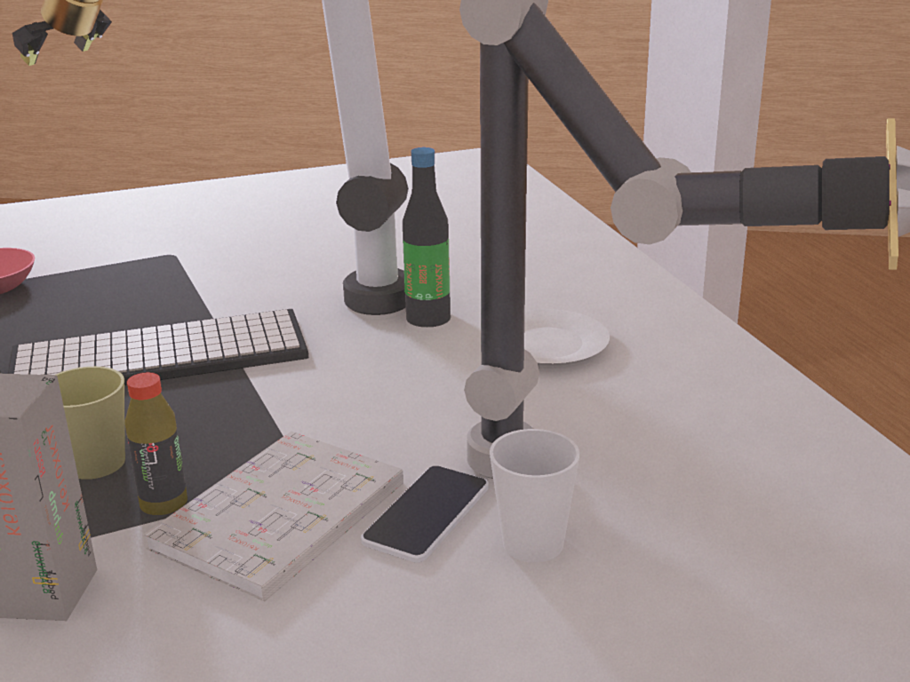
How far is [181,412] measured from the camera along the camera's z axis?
1.269m

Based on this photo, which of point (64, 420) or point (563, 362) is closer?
point (64, 420)

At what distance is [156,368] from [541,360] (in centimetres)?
46.5

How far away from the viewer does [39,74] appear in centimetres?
438.4

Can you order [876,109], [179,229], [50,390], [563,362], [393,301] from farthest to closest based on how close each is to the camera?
[876,109], [179,229], [393,301], [563,362], [50,390]

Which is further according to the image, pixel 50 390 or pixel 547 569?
pixel 547 569

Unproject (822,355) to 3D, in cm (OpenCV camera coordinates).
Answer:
(107.8, 4.3, 324.2)

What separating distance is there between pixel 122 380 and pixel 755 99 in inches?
80.79

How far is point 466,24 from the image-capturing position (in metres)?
0.942

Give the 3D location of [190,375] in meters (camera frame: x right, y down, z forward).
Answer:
(-0.322, 0.042, 1.346)

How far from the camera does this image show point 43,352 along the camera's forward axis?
137.4cm

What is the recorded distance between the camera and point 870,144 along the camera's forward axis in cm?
393.7

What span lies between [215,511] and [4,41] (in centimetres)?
386.8

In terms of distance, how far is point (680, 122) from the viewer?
292.8 cm

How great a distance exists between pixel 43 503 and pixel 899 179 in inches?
28.89

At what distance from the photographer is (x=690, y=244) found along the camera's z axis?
9.772ft

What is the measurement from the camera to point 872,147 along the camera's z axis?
3.941m

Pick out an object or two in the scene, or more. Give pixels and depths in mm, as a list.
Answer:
- bottle (426, 247): 1405 mm
- cup (94, 418): 1112 mm
